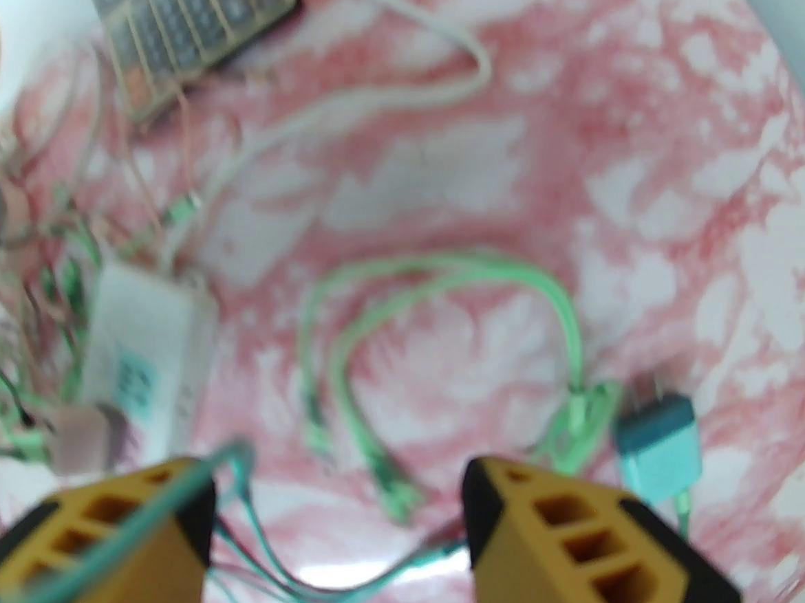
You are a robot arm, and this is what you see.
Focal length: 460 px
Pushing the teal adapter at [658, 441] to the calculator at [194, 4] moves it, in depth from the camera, farther
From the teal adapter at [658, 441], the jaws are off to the left as seen in the photo.
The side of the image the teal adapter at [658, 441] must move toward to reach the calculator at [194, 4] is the left.
